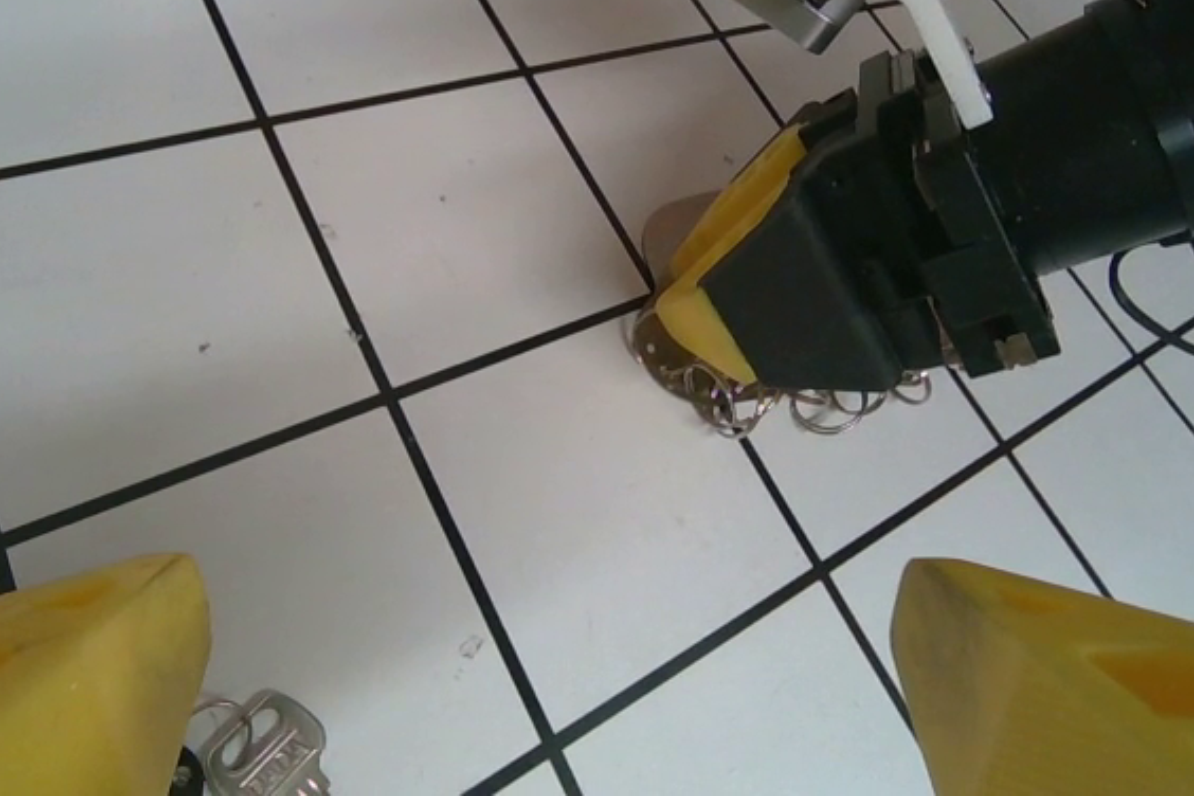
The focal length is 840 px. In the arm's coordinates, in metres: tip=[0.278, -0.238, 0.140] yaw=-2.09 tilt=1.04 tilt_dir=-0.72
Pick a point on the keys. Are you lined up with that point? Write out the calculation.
Keys: pixel (269, 744)
Where the gripper would land if lowered straight down: (364, 703)
Gap right in the image ≈ -0.021 m
Gap up in the image ≈ -0.009 m
Image right, in the arm's axes = (cos(yaw), sin(yaw)) = (cos(-2.09), sin(-2.09)) = (-0.496, -0.868)
Image up, in the arm's axes = (-sin(yaw), cos(yaw)) = (0.868, -0.496)
Move = gap right × image right + gap up × image up = -0.021 × (-0.496, -0.868) + (-0.009) × (0.868, -0.496) = (0.003, 0.023) m
Target = tip + move = (0.278, -0.238) + (0.003, 0.023) = (0.281, -0.215) m
Length of the move = √(0.003² + 0.023²) = 0.023 m
Lined up (within 0.02 m)? 0.023 ≥ 0.02, so no
